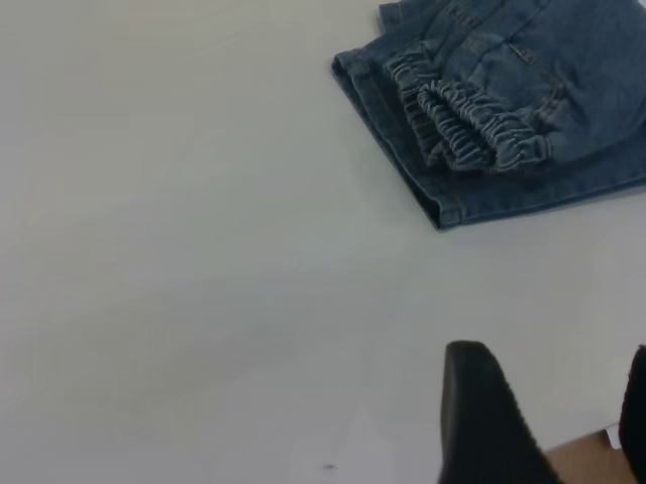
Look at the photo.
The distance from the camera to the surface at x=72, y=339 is 0.411 meters.
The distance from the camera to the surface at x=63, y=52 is 0.521 meters.
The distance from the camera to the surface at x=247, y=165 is 0.486 meters.
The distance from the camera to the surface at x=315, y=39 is 0.552 meters.
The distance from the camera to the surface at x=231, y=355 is 0.416 meters.
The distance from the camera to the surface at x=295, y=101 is 0.519 meters.
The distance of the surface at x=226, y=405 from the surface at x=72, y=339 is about 0.112 meters.
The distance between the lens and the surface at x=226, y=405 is 0.400 meters.
